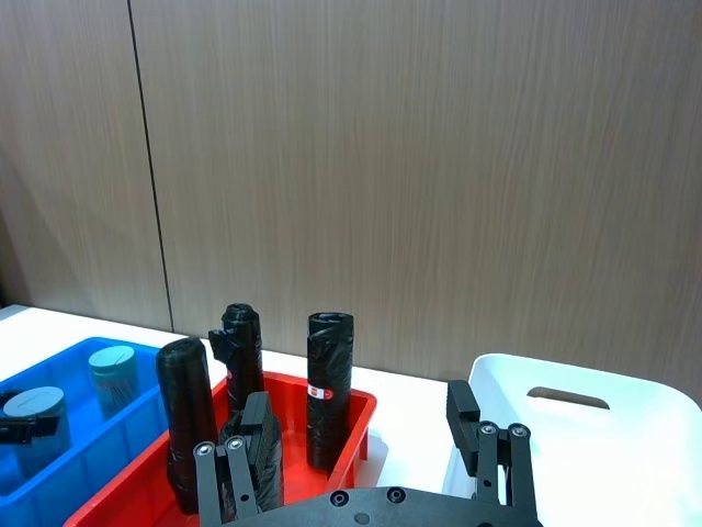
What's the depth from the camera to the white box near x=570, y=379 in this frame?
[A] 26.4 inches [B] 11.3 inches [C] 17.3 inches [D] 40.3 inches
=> [C]
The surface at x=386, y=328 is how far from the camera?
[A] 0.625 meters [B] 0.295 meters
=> [A]
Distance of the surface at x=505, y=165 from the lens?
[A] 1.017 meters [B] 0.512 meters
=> [B]
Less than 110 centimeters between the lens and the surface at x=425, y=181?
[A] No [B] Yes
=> [B]
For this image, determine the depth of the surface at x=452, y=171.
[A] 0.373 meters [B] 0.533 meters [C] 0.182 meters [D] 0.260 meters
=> [B]
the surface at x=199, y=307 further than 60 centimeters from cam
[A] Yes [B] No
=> [A]
